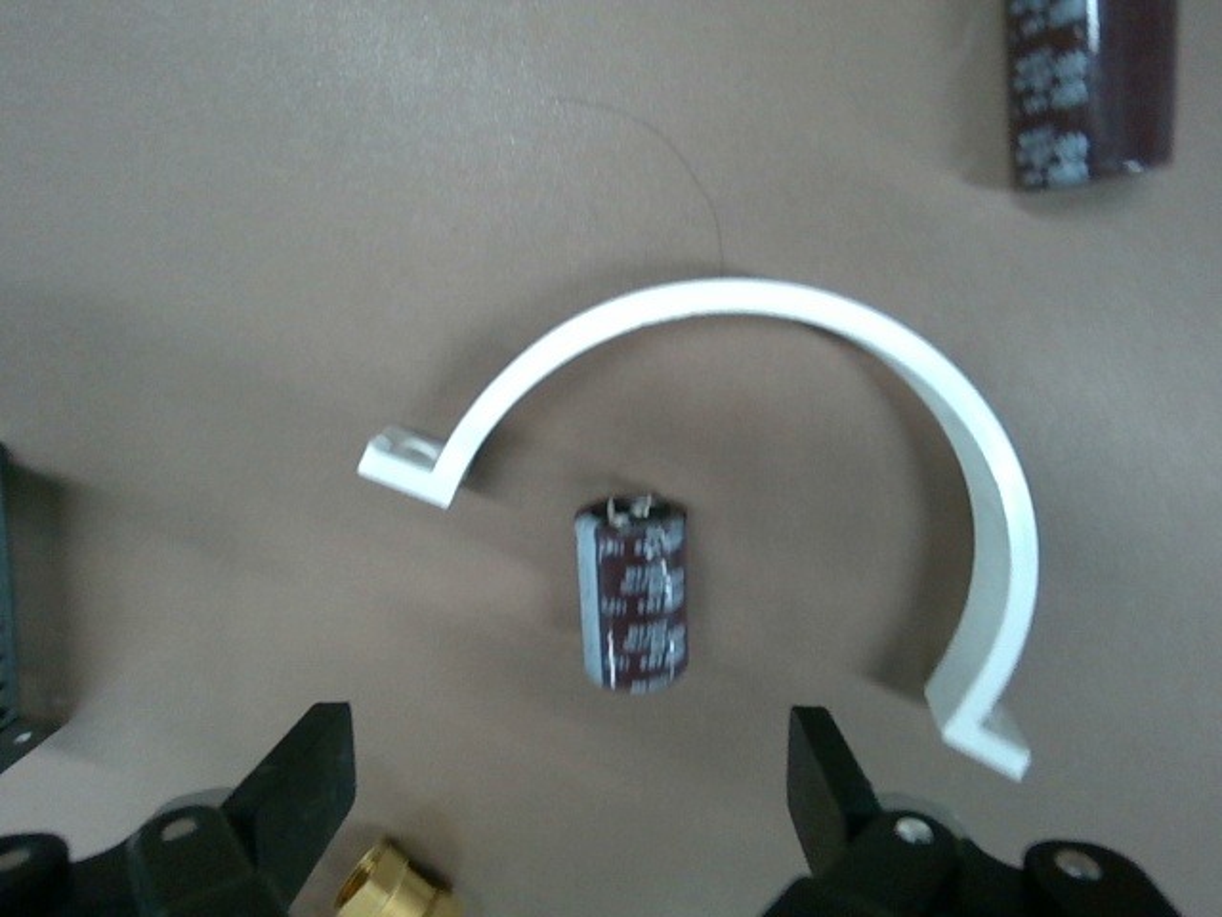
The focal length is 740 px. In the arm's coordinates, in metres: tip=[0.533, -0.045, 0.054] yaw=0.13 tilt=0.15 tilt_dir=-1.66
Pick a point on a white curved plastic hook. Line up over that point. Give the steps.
White curved plastic hook: at (422, 467)
Where the gripper would land: (583, 665)
Offset right in the image ≈ -0.039 m
Offset up in the image ≈ 0.056 m
Image right, in the arm's axes = (cos(yaw), sin(yaw)) = (cos(0.13), sin(0.13)) = (0.992, 0.130)
Image up, in the arm's axes = (-sin(yaw), cos(yaw)) = (-0.130, 0.992)
Move = offset right × image right + offset up × image up = -0.039 × (0.992, 0.130) + 0.056 × (-0.130, 0.992) = (-0.046, 0.050) m
New position = tip + move = (0.533, -0.045) + (-0.046, 0.050) = (0.487, 0.005) m
Length of the move = √((-0.046)² + 0.050²) = 0.068 m
Already lined up (within 0.02 m)? 0.068 ≥ 0.02, so no
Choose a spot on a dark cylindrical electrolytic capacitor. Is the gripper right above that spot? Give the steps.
Dark cylindrical electrolytic capacitor: at (631, 535)
Where the gripper would land: (583, 665)
Offset right in the image ≈ 0.014 m
Offset up in the image ≈ 0.038 m
Image right, in the arm's axes = (cos(yaw), sin(yaw)) = (cos(0.13), sin(0.13)) = (0.992, 0.130)
Image up, in the arm's axes = (-sin(yaw), cos(yaw)) = (-0.130, 0.992)
Move = offset right × image right + offset up × image up = 0.014 × (0.992, 0.130) + 0.038 × (-0.130, 0.992) = (0.009, 0.040) m
New position = tip + move = (0.533, -0.045) + (0.009, 0.040) = (0.542, -0.005) m
Length of the move = √(0.009² + 0.040²) = 0.041 m
Lined up (within 0.02 m)? 0.041 ≥ 0.02, so no
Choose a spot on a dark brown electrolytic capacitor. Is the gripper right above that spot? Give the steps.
Dark brown electrolytic capacitor: at (1093, 62)
Where the gripper would land: (583, 665)
Offset right in the image ≈ 0.114 m
Offset up in the image ≈ 0.144 m
Image right, in the arm's axes = (cos(yaw), sin(yaw)) = (cos(0.13), sin(0.13)) = (0.992, 0.130)
Image up, in the arm's axes = (-sin(yaw), cos(yaw)) = (-0.130, 0.992)
Move = offset right × image right + offset up × image up = 0.114 × (0.992, 0.130) + 0.144 × (-0.130, 0.992) = (0.094, 0.158) m
New position = tip + move = (0.533, -0.045) + (0.094, 0.158) = (0.627, 0.113) m
Length of the move = √(0.094² + 0.158²) = 0.184 m
Lined up (within 0.02 m)? 0.184 ≥ 0.02, so no
